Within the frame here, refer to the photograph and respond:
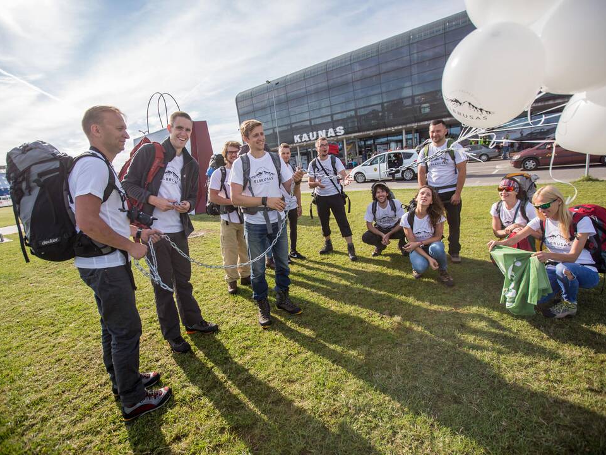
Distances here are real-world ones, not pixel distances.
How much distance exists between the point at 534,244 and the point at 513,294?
1.14 metres

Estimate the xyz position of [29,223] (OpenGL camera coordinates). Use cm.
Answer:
(-162, 2, -163)

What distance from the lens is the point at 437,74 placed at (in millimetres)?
27188

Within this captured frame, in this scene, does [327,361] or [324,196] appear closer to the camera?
[327,361]

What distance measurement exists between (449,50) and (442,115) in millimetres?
5728

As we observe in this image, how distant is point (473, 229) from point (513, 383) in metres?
4.07

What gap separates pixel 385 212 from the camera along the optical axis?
15.1ft

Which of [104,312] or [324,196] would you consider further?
[324,196]

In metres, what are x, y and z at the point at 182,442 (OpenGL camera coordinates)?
(-0.80, -1.42, -1.85)

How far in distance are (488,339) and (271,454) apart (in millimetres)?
2023

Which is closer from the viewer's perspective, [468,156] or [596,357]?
[596,357]

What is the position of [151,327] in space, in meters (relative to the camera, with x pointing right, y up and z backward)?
(-1.77, -1.17, -3.26)

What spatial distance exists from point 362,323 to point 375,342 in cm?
33

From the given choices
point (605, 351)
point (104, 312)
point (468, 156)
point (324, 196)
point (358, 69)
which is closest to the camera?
point (104, 312)

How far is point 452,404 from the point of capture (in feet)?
6.32

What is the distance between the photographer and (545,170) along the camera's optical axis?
13.2m

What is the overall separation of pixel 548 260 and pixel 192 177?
3.49 metres

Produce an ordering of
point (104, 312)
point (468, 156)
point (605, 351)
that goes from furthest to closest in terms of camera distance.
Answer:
point (468, 156)
point (605, 351)
point (104, 312)

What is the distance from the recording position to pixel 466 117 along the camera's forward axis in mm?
2392

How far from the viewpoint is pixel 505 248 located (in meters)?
2.81

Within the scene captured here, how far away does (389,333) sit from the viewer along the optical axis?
2.73 m

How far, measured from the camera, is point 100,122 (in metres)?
1.83

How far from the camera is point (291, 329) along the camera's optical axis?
9.69 ft
